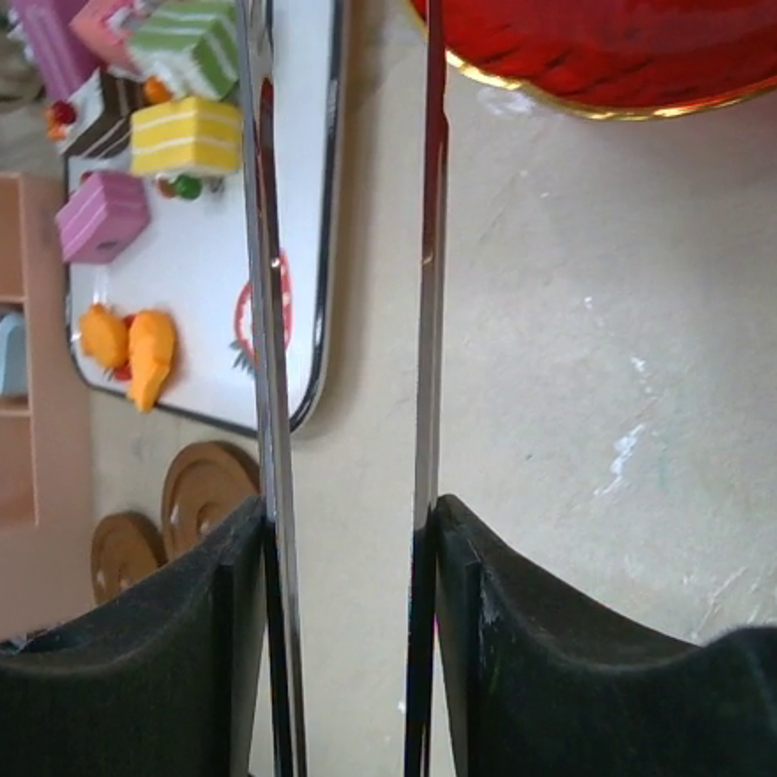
Input: With the camera turning leftward, would whatever is at the centre of the current view leave the shot later or earlier than the yellow cake located at <193, 133>?
Output: Earlier.
Input: If I poke the yellow cake located at <193, 133> on its right side, will it slide toward the centre of the photo?
Output: No.
